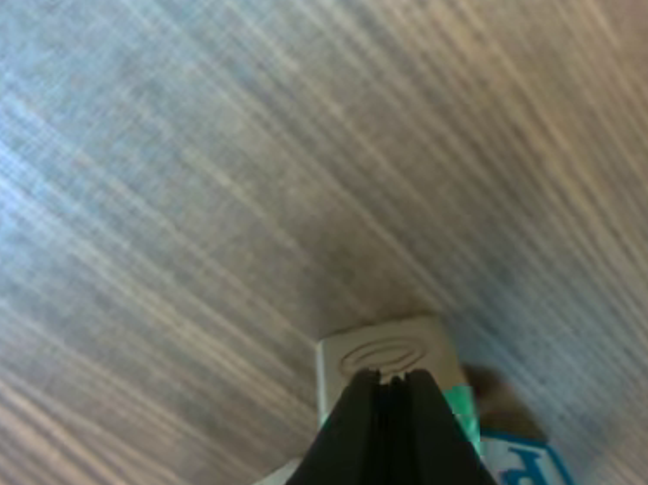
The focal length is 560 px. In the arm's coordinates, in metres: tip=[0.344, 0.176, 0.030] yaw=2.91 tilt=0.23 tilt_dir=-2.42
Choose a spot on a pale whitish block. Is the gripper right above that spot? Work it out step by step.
Pale whitish block: pixel (394, 347)
Going straight down, the gripper lands at: (369, 294)
Offset right in the picture ~ 0.005 m
Offset up in the picture ~ -0.008 m
Picture right, in the arm's axes = (cos(yaw), sin(yaw)) = (cos(2.91), sin(2.91)) = (-0.973, 0.230)
Picture up, in the arm's axes = (-sin(yaw), cos(yaw)) = (-0.230, -0.973)
Move = offset right * picture right + offset up * picture up = 0.005 * (-0.973, 0.230) + (-0.008) * (-0.230, -0.973) = (-0.003, 0.009) m
New position = tip + move = (0.344, 0.176) + (-0.003, 0.009) = (0.341, 0.185) m
Distance to move = sqrt((-0.003)**2 + 0.009**2) = 0.009 m
Lined up (within 0.02 m)? 0.009 < 0.02, so yes
